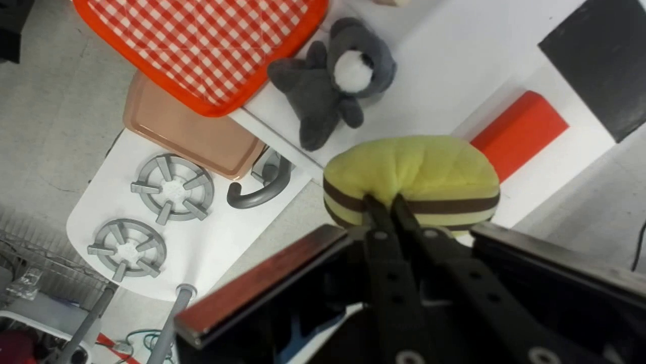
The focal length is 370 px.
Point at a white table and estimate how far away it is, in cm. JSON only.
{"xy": [439, 76], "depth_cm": 21.7}
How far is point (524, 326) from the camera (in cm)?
7.7
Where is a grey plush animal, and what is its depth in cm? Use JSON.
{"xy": [315, 98], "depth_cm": 18.8}
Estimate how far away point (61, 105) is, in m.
1.05
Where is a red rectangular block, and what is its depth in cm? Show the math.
Location: (520, 137)
Opposite edges: (501, 114), (535, 154)
Apparent size = √((535 − 501)² + (154 − 114)²) = 52 px
Physical size ≈ 3.1 cm
Depth = focal length × physical size / apparent size = 370 × 3.1 / 52 = 22.1 cm
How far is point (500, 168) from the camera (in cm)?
23.0
